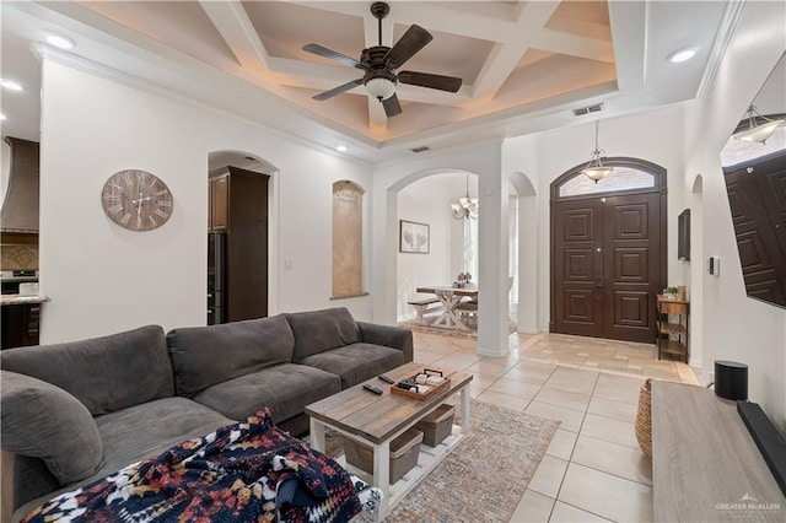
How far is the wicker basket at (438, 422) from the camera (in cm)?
227.5
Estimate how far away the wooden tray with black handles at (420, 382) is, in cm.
217.8
